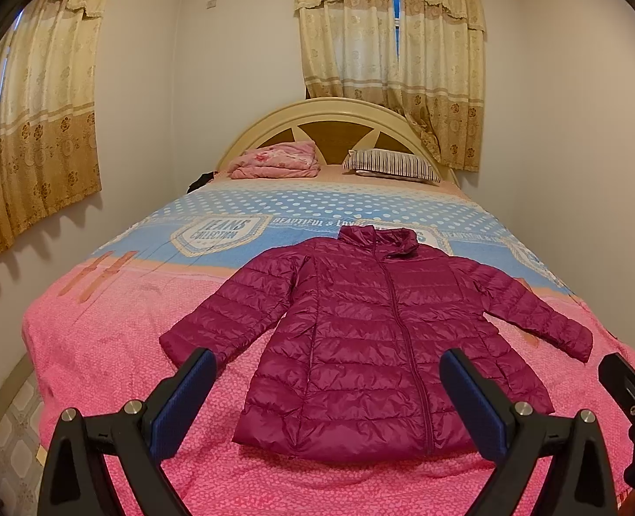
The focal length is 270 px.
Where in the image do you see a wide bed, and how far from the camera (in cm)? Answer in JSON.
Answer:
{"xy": [119, 364], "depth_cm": 32.9}

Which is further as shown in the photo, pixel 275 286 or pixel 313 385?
pixel 275 286

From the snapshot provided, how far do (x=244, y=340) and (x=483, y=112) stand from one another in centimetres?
215.5

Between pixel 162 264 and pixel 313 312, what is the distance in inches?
18.75

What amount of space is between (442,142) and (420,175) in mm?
440

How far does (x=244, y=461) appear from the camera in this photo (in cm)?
21.2

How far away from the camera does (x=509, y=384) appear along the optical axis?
251mm

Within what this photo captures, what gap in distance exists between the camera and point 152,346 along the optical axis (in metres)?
0.378

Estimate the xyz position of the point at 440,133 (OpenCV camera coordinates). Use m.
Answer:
(0.870, -0.908, 1.665)

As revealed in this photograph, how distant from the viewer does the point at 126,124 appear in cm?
140.4

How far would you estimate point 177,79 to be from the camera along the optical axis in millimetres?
1777

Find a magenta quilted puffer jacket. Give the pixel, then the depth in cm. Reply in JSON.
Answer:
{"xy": [367, 334], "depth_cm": 34.8}

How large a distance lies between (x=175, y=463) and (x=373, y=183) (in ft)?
4.938

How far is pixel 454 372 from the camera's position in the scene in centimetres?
8.0

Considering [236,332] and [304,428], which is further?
[236,332]

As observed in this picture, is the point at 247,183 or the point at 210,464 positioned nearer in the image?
the point at 210,464

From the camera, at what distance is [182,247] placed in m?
0.716

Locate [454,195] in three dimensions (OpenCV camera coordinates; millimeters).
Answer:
(782, -368, 1397)

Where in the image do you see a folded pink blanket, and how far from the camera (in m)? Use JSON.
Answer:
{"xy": [276, 161], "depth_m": 1.561}

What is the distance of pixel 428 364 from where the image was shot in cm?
29.6
